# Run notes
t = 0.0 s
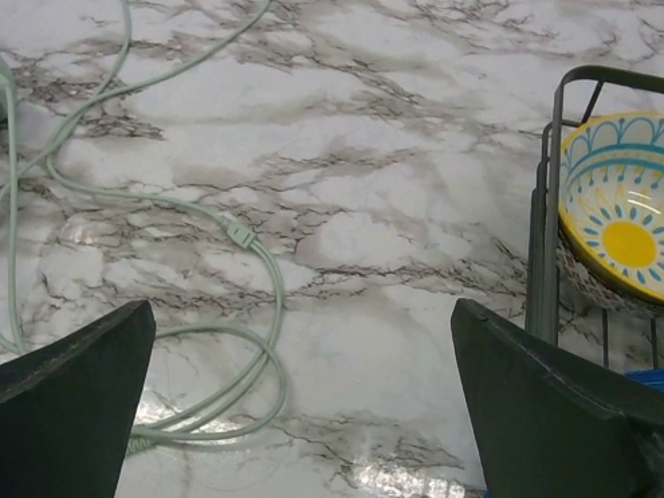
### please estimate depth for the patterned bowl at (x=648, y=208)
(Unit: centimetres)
32.2

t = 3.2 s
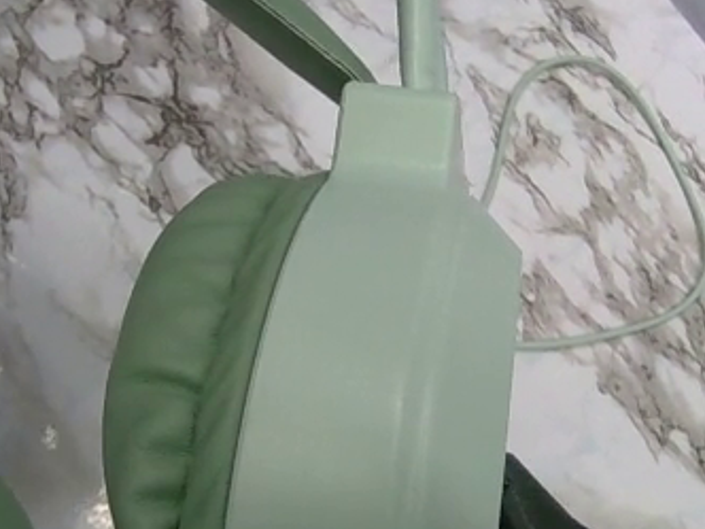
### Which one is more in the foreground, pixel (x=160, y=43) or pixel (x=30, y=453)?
pixel (x=30, y=453)

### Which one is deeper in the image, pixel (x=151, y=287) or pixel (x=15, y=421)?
pixel (x=15, y=421)

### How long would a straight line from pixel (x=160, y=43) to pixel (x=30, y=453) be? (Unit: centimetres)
20.3

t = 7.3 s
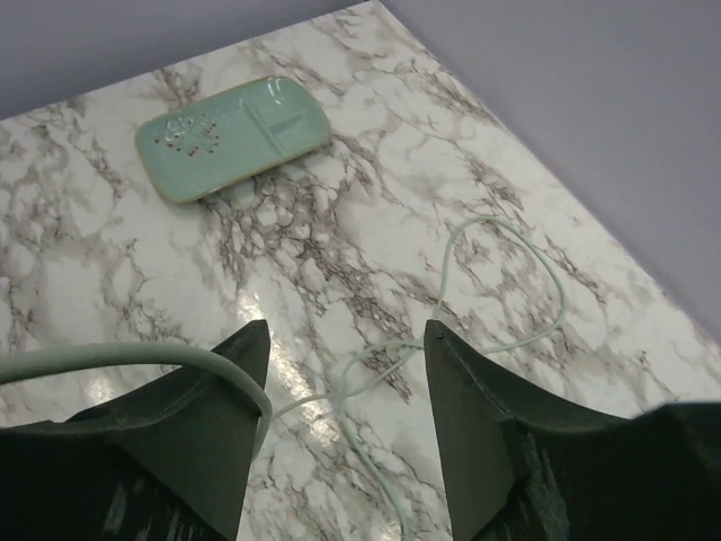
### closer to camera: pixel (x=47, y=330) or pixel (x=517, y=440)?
pixel (x=517, y=440)

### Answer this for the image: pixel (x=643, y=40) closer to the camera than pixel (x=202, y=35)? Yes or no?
Yes.

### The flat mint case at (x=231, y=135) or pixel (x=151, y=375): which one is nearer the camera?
pixel (x=151, y=375)

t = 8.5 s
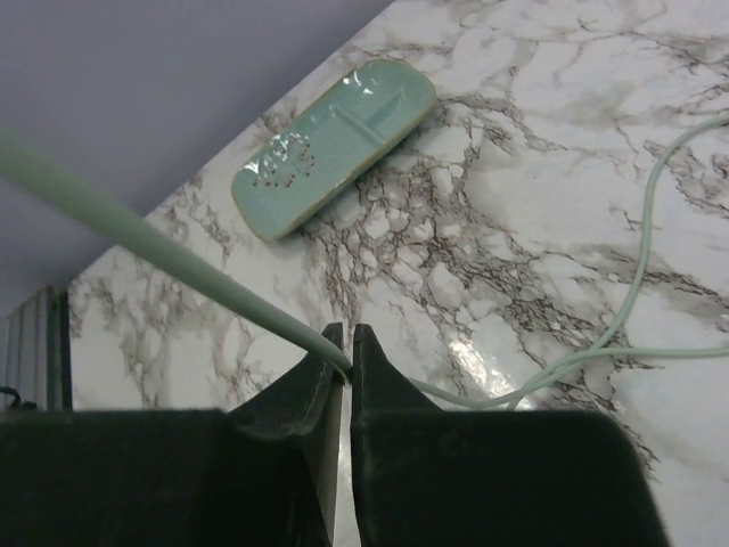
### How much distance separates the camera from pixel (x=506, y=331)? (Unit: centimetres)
29.1

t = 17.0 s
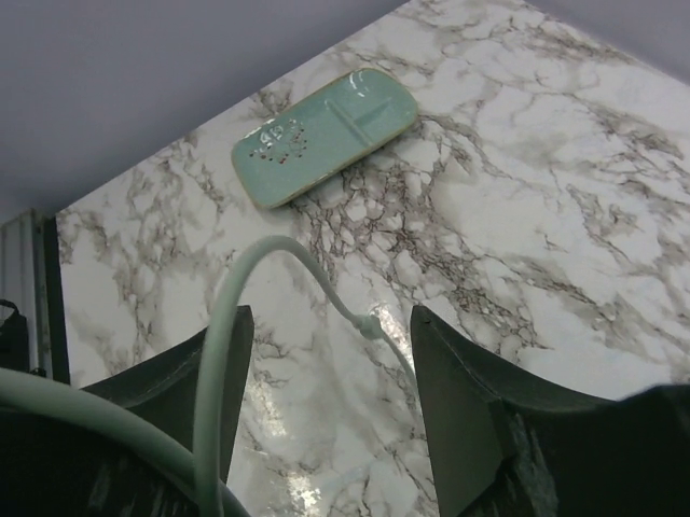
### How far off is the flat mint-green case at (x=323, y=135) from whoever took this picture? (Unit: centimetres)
51.6

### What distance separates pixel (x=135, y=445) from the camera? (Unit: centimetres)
6.7

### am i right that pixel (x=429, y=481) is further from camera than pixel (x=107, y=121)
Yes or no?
No.

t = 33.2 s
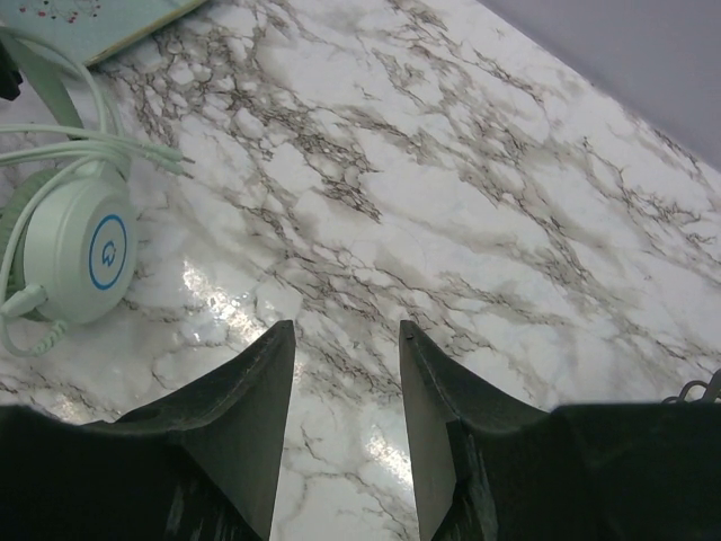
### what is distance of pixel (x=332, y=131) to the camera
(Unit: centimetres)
45.1

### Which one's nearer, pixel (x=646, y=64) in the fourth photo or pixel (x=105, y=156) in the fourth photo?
pixel (x=646, y=64) in the fourth photo

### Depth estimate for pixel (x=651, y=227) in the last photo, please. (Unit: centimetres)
45.7

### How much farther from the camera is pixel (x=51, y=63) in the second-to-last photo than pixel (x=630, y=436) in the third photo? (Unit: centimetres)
47.2

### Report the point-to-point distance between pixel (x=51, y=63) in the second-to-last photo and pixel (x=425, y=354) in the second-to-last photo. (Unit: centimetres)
61.2

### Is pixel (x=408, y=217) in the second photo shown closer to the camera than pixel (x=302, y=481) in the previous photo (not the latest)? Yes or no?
Yes.

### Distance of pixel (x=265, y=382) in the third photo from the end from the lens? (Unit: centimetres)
36.0

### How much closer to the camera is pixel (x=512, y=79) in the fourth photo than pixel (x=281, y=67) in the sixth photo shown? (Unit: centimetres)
7.0

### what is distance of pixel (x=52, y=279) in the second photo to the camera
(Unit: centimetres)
35.7

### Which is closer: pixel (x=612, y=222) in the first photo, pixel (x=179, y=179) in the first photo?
pixel (x=612, y=222) in the first photo

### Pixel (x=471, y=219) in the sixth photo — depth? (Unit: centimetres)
43.3

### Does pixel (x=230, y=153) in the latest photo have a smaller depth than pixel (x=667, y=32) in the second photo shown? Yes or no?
Yes.

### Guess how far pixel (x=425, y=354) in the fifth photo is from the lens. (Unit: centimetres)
12.2

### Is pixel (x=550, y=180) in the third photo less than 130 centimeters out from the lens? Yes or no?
Yes.

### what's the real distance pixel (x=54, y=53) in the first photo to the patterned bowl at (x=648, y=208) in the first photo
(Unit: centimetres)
47.0

